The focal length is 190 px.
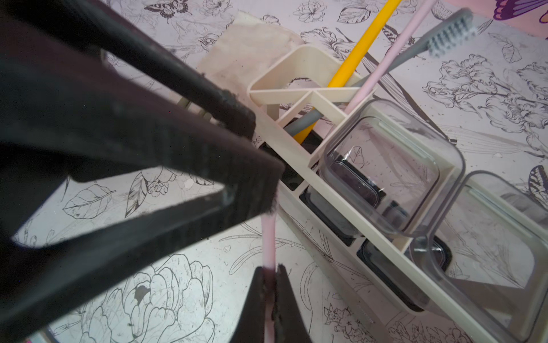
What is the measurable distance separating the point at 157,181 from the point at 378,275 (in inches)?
10.47

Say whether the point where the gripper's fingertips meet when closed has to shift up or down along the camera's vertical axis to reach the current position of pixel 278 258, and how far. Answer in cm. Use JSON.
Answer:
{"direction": "down", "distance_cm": 4.1}

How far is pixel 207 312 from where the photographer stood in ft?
0.631

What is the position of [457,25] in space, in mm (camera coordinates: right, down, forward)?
(105, -74, 107)

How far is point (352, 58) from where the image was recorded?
144mm

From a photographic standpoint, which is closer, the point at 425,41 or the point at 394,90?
the point at 425,41

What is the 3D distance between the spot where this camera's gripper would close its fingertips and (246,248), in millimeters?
125

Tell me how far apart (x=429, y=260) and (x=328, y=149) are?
0.283 feet

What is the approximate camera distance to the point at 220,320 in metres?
0.190

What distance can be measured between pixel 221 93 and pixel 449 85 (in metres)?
0.375

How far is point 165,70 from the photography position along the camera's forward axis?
0.243 ft

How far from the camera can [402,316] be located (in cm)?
19.1

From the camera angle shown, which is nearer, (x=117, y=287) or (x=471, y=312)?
(x=471, y=312)

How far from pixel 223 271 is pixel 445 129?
1.100 feet

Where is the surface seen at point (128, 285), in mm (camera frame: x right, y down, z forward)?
(-147, 114, 201)

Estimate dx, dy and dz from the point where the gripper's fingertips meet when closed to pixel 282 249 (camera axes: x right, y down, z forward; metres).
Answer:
(0.014, 0.032, 0.117)

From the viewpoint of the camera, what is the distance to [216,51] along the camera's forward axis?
30.9 centimetres

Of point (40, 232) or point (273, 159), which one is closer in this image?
point (273, 159)

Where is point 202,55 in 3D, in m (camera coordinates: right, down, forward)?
(-0.109, -0.170, 0.314)

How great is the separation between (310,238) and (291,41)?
276 mm

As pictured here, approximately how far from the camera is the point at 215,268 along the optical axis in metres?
0.206

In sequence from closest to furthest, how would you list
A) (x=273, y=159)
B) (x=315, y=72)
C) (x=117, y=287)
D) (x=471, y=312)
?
(x=273, y=159) < (x=471, y=312) < (x=315, y=72) < (x=117, y=287)

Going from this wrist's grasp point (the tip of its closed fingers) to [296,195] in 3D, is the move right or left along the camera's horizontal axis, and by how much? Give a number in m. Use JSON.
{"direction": "right", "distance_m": 0.030}

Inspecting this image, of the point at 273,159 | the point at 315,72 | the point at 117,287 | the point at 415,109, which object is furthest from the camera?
the point at 415,109

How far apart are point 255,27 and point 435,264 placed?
368mm

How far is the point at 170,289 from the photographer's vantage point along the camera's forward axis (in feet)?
0.656

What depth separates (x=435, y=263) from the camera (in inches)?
4.54
